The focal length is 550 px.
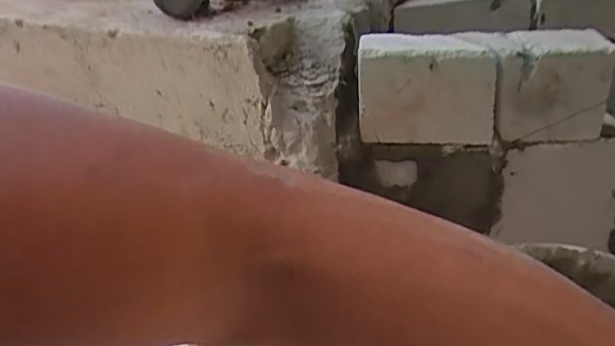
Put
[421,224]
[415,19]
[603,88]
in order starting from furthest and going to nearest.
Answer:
[415,19], [603,88], [421,224]

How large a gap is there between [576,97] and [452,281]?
498 mm

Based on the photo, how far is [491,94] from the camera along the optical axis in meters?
0.604

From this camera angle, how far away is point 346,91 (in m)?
0.652

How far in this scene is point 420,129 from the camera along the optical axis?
25.49 inches

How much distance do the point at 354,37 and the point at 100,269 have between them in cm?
56.8

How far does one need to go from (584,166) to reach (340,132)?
0.938 ft

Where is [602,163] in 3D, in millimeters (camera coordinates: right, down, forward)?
(341, -11, 642)

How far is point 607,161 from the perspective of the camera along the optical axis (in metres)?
0.641

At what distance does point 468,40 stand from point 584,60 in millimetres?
125

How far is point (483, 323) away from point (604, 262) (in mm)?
384

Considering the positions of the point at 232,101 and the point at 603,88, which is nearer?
the point at 603,88

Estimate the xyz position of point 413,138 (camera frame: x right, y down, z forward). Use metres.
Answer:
(0.125, -0.041, 0.654)

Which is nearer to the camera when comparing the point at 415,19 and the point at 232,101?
the point at 232,101

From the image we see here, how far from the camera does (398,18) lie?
776 mm

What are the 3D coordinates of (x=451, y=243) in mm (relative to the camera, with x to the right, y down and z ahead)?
(51, 25, 196)

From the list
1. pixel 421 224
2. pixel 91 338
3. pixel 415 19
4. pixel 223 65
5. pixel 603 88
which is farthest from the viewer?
pixel 415 19

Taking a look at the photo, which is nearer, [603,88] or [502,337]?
[502,337]

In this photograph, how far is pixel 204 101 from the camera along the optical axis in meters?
0.715

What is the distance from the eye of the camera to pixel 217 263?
183 millimetres

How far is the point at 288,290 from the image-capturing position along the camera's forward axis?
19.0 cm

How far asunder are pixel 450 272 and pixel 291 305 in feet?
0.181

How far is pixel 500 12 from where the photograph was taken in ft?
2.534
